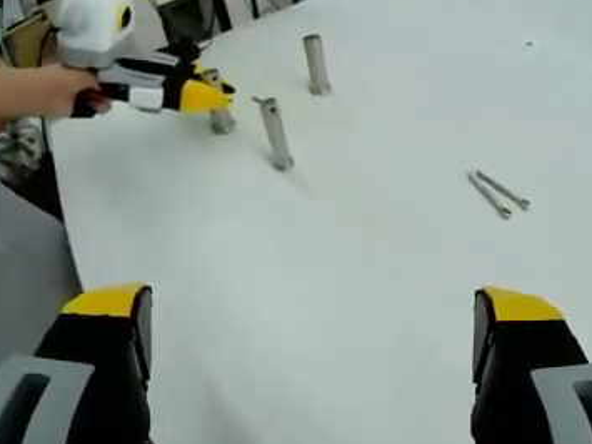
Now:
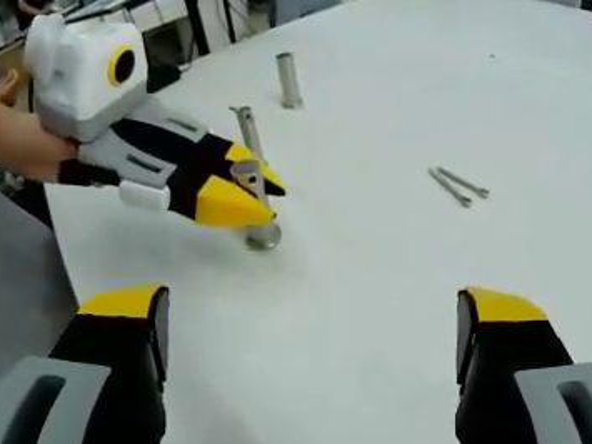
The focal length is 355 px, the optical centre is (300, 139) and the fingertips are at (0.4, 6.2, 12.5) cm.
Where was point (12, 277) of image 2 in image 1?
[20, 277]
